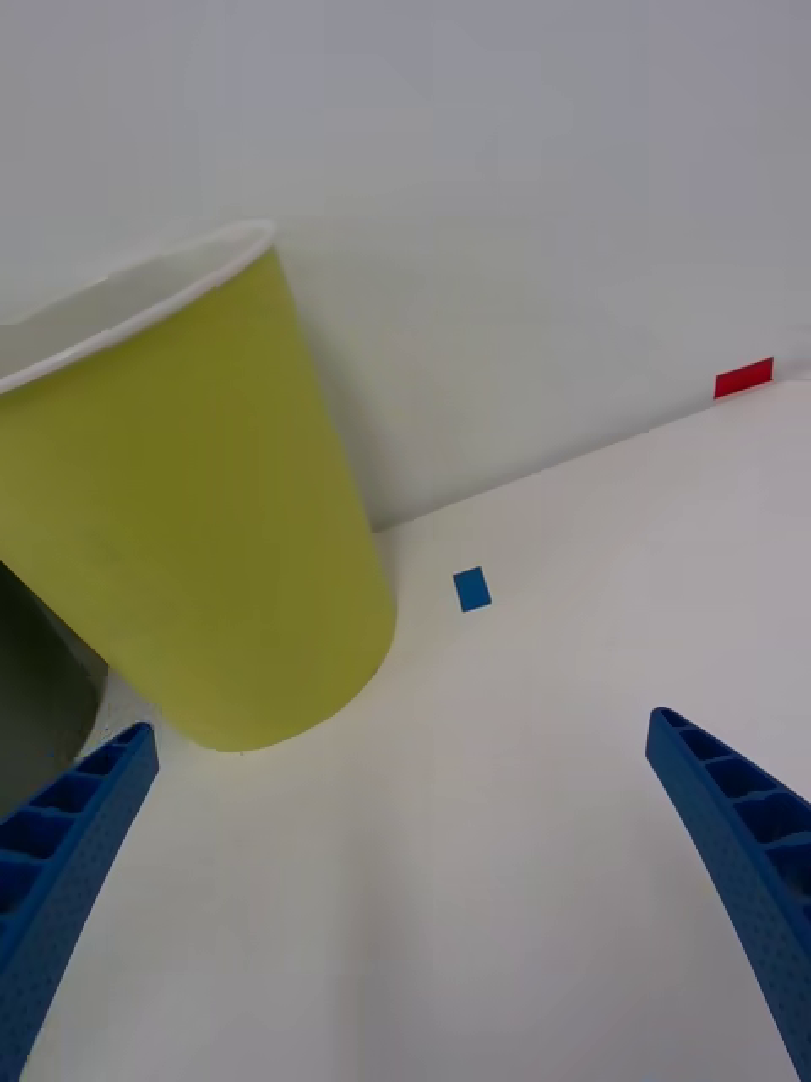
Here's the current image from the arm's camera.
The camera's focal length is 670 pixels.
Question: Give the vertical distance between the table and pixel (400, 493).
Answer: It's 2.0 centimetres up.

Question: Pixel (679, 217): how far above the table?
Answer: Its height is 13.7 centimetres.

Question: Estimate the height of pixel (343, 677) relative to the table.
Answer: Its height is 1.7 centimetres.

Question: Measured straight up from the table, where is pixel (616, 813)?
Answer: It's 0.0 centimetres up.

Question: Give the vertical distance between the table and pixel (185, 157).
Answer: Its height is 26.8 centimetres.

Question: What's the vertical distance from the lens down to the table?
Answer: The camera is at 26.5 centimetres.

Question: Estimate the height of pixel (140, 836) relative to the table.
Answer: It's 0.0 centimetres up.

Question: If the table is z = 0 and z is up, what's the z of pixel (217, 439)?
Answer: Its height is 17.3 centimetres.

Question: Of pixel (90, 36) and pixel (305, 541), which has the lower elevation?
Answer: It's pixel (305, 541).

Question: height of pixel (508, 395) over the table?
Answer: Its height is 6.3 centimetres.

